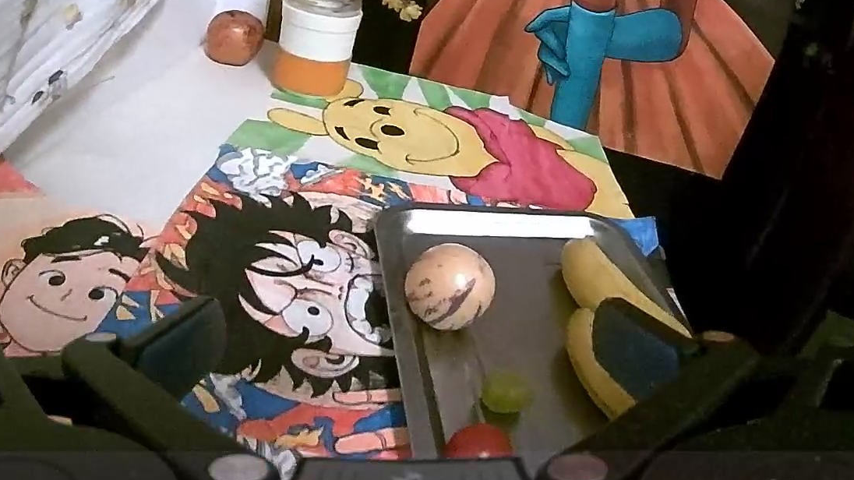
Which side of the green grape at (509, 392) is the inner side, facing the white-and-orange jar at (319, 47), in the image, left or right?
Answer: Left
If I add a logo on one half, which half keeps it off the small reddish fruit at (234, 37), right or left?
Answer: Right
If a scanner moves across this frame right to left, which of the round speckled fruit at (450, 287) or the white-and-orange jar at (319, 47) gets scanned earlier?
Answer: The round speckled fruit
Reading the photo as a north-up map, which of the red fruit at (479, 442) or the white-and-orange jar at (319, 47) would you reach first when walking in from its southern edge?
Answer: The red fruit
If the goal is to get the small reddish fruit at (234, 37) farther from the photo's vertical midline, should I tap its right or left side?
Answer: Right
